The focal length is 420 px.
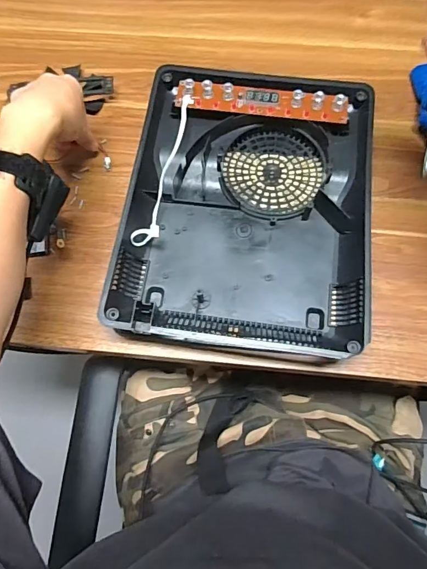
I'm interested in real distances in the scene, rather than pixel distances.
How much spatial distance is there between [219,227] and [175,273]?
7.6 cm

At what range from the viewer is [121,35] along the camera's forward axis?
2.041ft

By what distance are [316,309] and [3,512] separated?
34.0cm

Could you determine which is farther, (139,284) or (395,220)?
(395,220)

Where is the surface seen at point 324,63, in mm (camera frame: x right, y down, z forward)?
(159, -316, 598)

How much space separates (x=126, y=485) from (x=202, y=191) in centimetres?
41.5

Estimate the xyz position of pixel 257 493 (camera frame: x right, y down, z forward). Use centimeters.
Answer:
(4.9, 23.2, 48.1)

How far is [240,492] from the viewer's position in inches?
19.05

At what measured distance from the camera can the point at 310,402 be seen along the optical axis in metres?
0.623

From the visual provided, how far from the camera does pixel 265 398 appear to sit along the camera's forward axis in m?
0.652

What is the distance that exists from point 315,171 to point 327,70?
0.182 m

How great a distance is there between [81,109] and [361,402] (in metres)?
0.538

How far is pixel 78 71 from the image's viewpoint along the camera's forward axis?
60.0cm

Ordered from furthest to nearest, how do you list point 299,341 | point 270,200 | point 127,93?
point 127,93, point 270,200, point 299,341

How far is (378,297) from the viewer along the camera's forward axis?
0.491 meters

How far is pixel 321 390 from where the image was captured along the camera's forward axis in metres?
0.649

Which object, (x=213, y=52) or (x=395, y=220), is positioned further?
(x=213, y=52)

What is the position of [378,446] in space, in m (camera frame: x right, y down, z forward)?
(0.221, 0.217, 0.577)

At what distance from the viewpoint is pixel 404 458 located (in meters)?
0.595

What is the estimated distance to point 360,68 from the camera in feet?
1.917

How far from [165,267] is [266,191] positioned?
0.156 metres

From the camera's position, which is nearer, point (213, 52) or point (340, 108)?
point (340, 108)

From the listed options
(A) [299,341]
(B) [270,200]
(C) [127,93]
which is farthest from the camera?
(C) [127,93]
